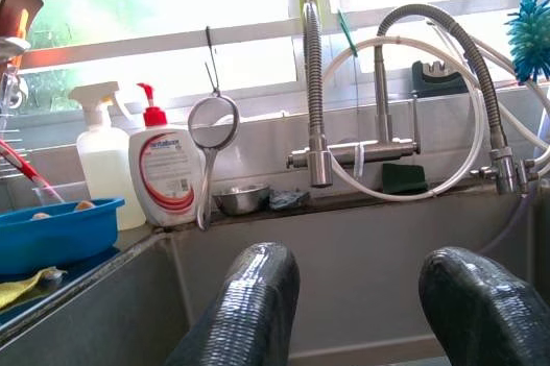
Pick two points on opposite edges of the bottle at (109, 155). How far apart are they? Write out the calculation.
Real span ≈ 6.7 cm
Opposite edges: (81, 162), (128, 152)
Span in the image = √((128 - 81)² + (162 - 152)²) = 48 px
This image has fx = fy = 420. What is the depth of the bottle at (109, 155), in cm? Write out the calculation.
Depth = focal length · real span / span in the image = 420 · 6.7 / 48 = 58.6 cm
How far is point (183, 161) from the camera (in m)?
0.561
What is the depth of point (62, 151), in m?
0.600
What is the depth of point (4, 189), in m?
0.577
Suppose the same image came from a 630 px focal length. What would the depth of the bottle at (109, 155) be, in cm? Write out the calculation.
Depth = focal length · real span / span in the image = 630 · 6.7 / 48 = 87.9 cm
